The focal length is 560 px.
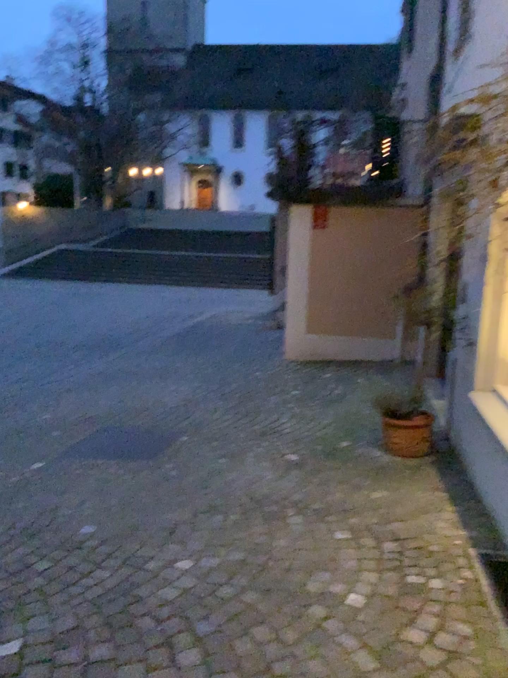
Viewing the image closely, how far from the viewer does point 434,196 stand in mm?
3295

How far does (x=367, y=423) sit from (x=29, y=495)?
2.70 metres

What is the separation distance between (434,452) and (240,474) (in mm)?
1446

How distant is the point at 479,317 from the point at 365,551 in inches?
63.1

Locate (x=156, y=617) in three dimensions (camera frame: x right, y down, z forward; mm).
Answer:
(-389, 1147, 2258)

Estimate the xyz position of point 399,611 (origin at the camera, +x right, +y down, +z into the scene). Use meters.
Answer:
(0.58, 1.11, 2.23)

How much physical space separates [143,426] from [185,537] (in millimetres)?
2078

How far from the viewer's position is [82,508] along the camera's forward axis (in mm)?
3365

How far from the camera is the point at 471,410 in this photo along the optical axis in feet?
11.1

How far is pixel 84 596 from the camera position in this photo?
95.1 inches

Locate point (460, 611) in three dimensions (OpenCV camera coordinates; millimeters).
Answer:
(819, 1105, 2217)

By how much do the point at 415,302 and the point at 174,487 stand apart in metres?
2.10

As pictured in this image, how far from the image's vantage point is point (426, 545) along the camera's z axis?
275 cm

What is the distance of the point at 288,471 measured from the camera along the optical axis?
3844 mm

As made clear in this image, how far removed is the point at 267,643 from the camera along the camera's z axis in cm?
207

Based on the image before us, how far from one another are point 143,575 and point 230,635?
62cm

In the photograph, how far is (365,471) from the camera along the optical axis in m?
3.82

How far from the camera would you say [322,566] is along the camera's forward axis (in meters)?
2.58
